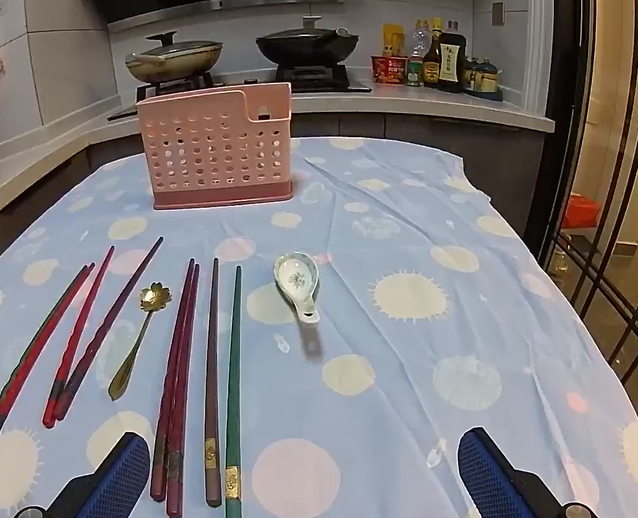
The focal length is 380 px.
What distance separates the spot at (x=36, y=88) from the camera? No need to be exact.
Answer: 31 in
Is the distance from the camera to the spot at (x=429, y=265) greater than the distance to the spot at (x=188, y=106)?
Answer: No
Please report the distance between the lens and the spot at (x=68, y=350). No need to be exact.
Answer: 10 in
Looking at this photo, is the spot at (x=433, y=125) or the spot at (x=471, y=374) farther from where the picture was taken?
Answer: The spot at (x=433, y=125)
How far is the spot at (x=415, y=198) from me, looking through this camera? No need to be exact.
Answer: 19 in
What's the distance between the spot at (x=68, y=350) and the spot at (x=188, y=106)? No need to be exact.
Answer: 12 in
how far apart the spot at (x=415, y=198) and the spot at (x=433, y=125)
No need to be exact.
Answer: 23 in
